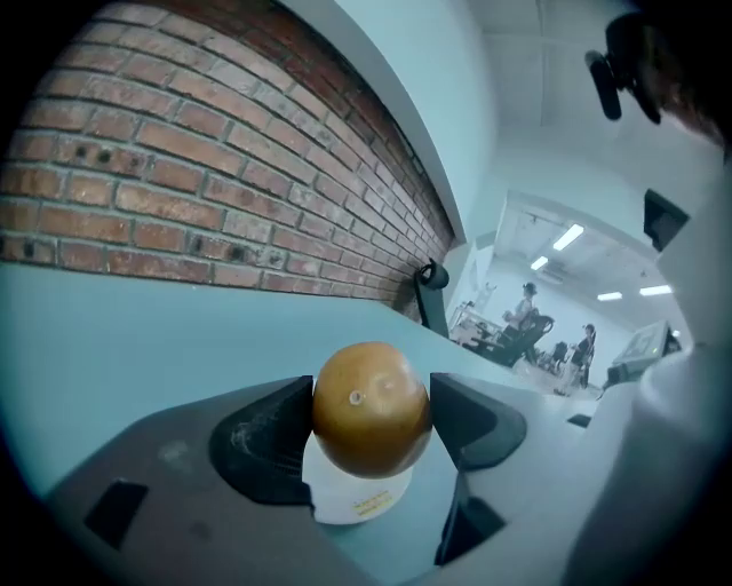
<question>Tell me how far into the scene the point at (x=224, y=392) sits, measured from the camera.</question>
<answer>Roughly 0.132m.</answer>
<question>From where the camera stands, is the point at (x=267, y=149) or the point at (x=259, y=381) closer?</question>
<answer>The point at (x=259, y=381).</answer>
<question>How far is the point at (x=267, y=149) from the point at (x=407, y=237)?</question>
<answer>Roughly 0.724m.</answer>
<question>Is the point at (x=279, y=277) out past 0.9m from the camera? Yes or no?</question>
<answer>No.</answer>
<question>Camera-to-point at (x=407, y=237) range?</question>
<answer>Roughly 0.868m.</answer>
